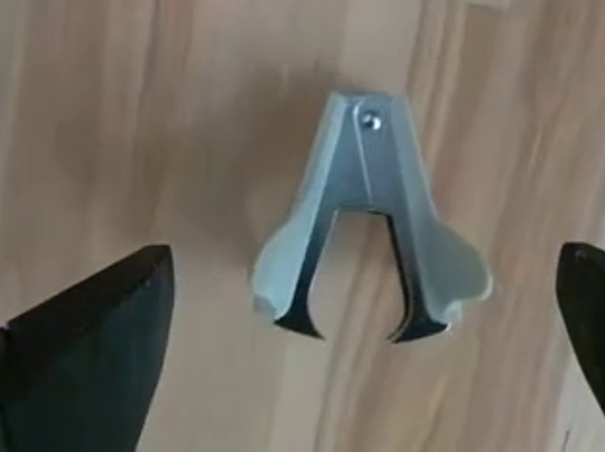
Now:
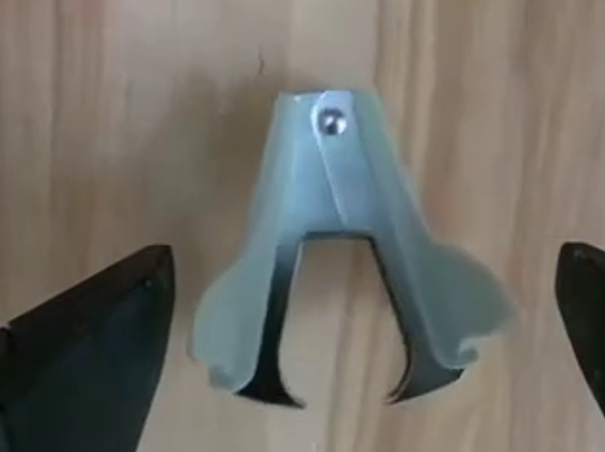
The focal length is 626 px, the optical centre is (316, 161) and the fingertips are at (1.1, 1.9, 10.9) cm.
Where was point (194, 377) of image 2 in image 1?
[244, 303]
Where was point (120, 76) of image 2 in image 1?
[203, 57]
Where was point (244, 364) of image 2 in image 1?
[283, 300]
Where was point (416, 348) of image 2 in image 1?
[414, 304]
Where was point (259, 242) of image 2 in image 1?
[306, 208]
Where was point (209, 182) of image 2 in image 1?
[264, 153]
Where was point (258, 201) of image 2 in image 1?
[308, 176]
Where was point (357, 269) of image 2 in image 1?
[371, 236]
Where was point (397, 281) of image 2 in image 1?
[405, 250]
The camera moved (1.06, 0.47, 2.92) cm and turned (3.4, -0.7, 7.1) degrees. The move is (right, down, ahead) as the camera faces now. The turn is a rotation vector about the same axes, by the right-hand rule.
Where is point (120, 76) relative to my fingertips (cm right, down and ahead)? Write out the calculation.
Match in image 1: (203, 57)
Lens distortion: small
Corrected for the turn = (203, 57) rotated by (-3.4, 0.7, -7.1) degrees = (202, 109)
Parallax in x = 202 - 120 = 82 px
Pixels from centre = 202 - 316 = -114 px
Depth = (focal length · move right - pixels from centre · move ahead) / parallax = (626 · 1.06 - (-114) · 2.92) / 82 = (663.56 - (-332.88)) / 82 = 996.44 / 82 = 12.2 cm
Right of the camera = (x - centre x) · depth / focal length = (120 - 316) · 12.2 / 626 = -3.8 cm
Down from the camera = (y - centre y) · depth / focal length = (76 - 161) · 12.2 / 626 = -1.7 cm
From the fingertips = (right, down, depth) - fingertips = (-3.8, -1.7, 12.2) - (1.1, 1.9, 10.9) = (-4.9, -3.6, 1.3) cm
Would closing now pinch that exact spot? no
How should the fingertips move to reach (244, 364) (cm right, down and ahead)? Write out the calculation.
Match in image 1: (283, 300)
Lens distortion: small
Corrected for the turn = (283, 300) rotated by (-3.4, 0.7, -7.1) degrees = (310, 342)
Parallax in x = 310 - 244 = 66 px
Pixels from centre = 310 - 316 = -6 px
Depth = (focal length · move right - pixels from centre · move ahead) / parallax = (626 · 1.06 - (-6) · 2.92) / 66 = (663.56 - (-17.52)) / 66 = 681.08 / 66 = 10.3 cm
Right of the camera = (x - centre x) · depth / focal length = (244 - 316) · 10.3 / 626 = -1.2 cm
Down from the camera = (y - centre y) · depth / focal length = (364 - 161) · 10.3 / 626 = 3.3 cm
From the fingertips = (right, down, depth) - fingertips = (-1.2, 3.3, 10.3) - (1.1, 1.9, 10.9) = (-2.3, 1.4, -0.6) cm
Would closing now pinch that exact spot? maybe
